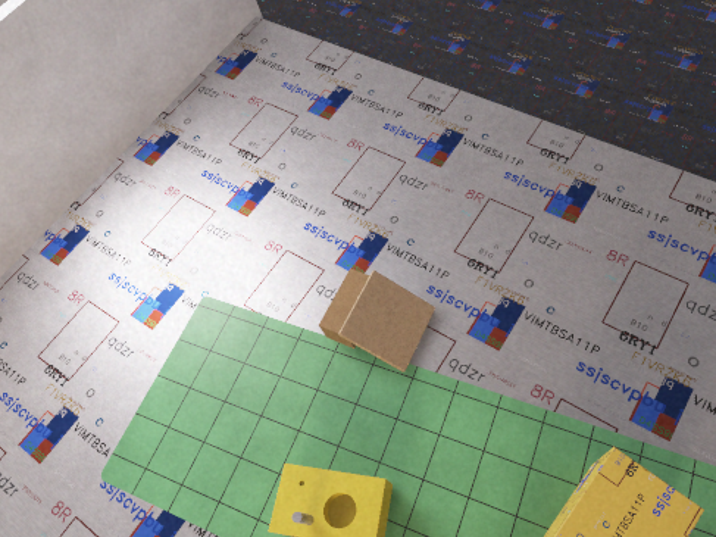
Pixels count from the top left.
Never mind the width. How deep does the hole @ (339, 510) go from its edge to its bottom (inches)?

0.6 inches.

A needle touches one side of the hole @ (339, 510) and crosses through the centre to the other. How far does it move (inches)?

1.2 inches.

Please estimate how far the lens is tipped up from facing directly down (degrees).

31°.

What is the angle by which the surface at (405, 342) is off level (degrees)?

30°.

